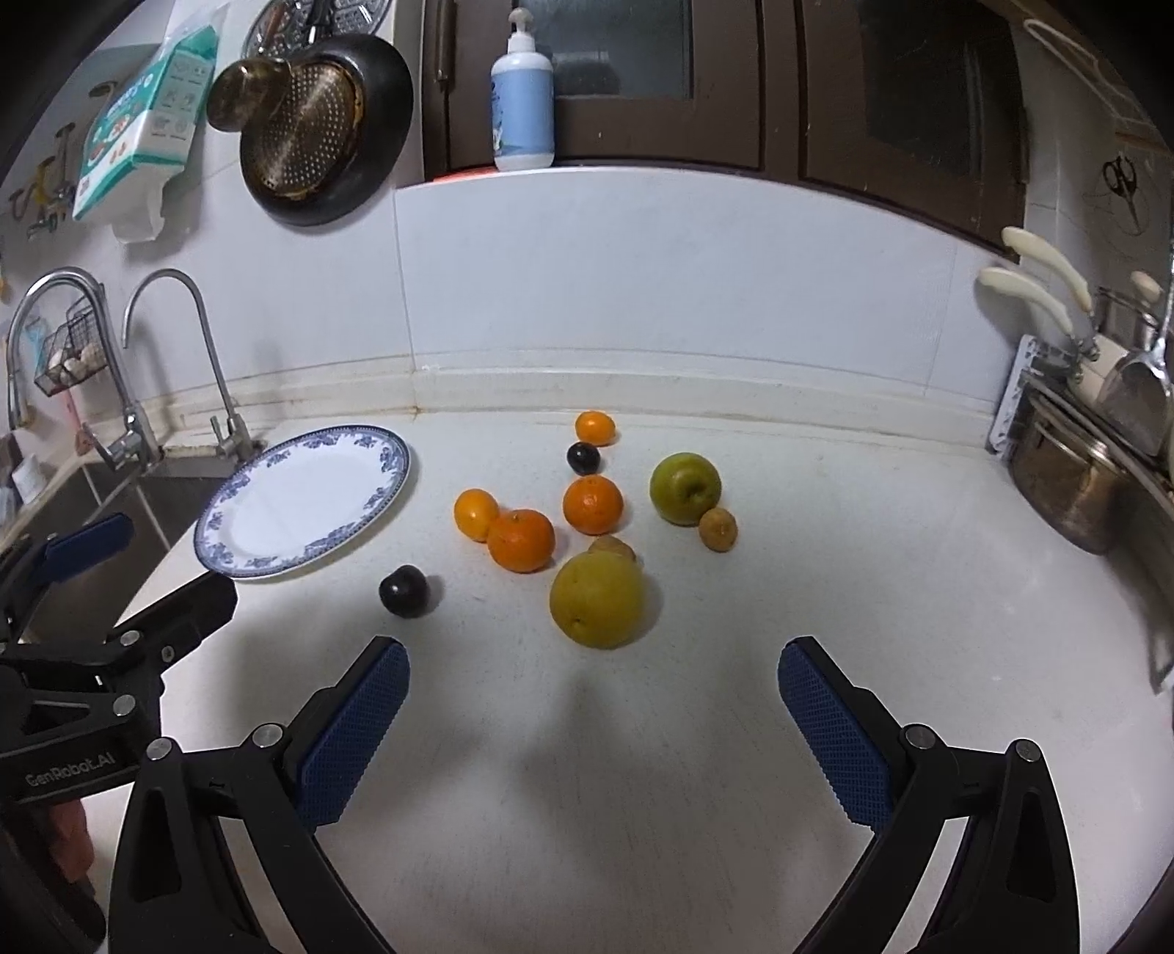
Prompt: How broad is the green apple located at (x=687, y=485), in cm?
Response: Somewhere near 4.8 cm.

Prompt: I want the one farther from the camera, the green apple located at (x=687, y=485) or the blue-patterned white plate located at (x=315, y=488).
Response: It's the blue-patterned white plate.

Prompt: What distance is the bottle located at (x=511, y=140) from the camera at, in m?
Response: The bottle located at (x=511, y=140) sits about 0.311 m away.

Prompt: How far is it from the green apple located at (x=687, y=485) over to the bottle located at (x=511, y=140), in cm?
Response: Approximately 35.1 cm.

